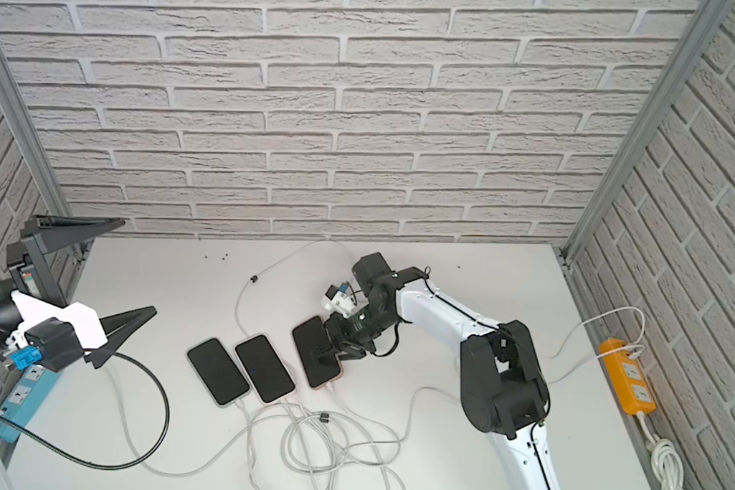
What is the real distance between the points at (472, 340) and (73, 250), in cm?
96.6
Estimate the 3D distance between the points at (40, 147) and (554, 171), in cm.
106.5
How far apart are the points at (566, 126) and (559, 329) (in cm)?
40.9
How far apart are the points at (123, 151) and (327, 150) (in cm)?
41.6
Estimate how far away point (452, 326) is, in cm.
70.5
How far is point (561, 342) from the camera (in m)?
1.066
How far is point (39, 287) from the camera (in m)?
0.429
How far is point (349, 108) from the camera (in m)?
0.985
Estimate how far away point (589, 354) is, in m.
1.050
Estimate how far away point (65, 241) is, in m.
0.433
